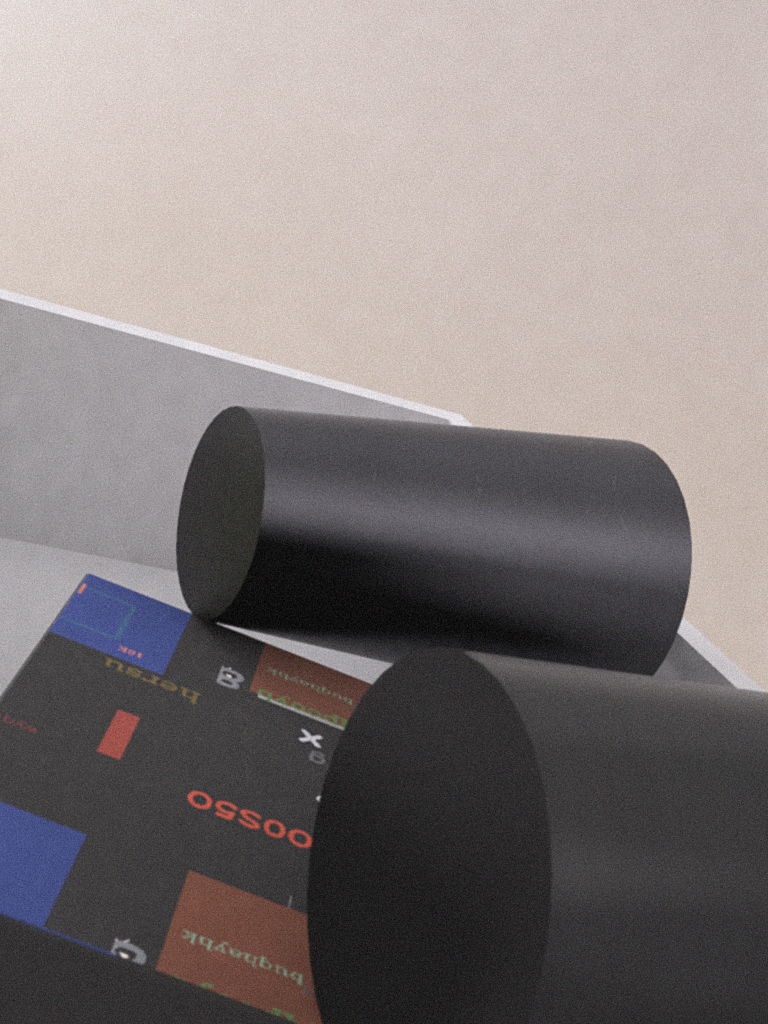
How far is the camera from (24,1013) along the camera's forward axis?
0.798 ft

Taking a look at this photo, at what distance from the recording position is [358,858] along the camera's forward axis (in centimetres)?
24.2

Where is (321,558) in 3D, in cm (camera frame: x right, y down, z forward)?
(-1.3, 1.0, 34.6)

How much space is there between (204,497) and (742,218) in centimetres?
51.3

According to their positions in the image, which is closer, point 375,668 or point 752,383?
point 375,668

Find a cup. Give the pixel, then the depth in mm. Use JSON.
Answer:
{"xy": [434, 539], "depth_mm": 356}

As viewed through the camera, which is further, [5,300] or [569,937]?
[5,300]

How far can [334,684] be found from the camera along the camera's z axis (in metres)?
0.36

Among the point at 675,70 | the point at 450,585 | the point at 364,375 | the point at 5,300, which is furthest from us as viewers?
the point at 364,375

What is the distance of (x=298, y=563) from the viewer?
1.132 ft

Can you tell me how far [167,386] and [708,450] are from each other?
0.42m

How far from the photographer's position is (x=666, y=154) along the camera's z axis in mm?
809

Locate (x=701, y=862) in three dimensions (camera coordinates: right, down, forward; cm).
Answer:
(4.1, 4.6, 21.1)

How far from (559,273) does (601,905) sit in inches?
25.81

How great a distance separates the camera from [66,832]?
0.869 ft

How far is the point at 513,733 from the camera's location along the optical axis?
21.1 cm

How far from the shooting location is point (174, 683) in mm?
330

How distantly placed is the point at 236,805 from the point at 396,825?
0.07 meters
